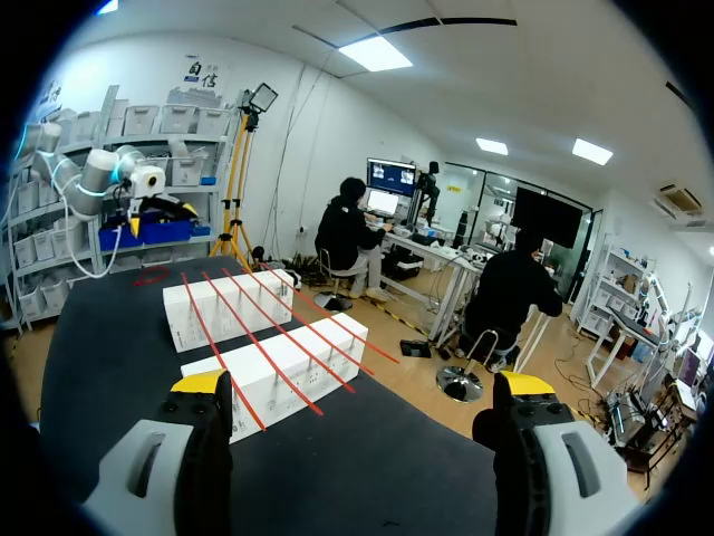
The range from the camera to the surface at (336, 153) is 2.96 metres.
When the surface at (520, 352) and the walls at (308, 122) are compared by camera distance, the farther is the walls at (308, 122).
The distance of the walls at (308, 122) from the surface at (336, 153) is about 0.65 metres.
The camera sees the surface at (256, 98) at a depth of 1.28 metres.
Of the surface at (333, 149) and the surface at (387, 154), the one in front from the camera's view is the surface at (333, 149).
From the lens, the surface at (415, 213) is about 3.13 metres away.
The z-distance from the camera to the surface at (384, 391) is 0.38 metres.
